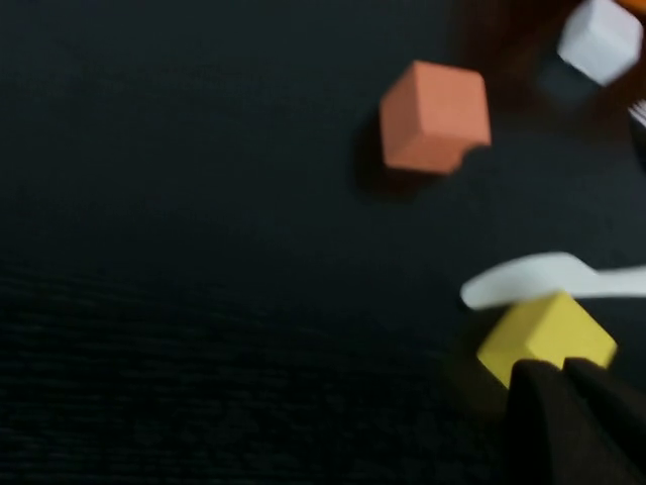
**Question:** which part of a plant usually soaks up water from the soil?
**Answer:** the roots

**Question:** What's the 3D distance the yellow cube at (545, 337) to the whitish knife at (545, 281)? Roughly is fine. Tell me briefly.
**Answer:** Around 0.06 m, point to point.

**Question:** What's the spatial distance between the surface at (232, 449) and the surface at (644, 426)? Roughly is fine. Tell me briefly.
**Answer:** Somewhere around 0.17 m.

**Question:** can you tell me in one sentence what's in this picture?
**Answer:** a dark surface with a few small coloured blocks and a white utensil on it, with the dark tip of a gripper in the bottom right.

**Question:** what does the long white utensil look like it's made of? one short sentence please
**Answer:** it looks like it's made of plastic.

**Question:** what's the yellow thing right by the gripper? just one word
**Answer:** cube

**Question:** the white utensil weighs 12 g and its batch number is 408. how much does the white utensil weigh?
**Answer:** 12 g

